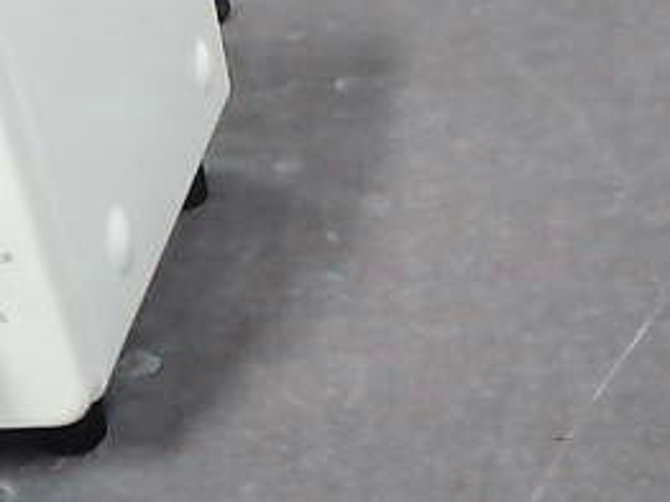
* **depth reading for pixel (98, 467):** 32.3 cm.
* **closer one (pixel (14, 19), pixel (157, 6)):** Pixel (14, 19).
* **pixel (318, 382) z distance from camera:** 34.5 cm.
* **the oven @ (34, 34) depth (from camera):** 26.9 cm.
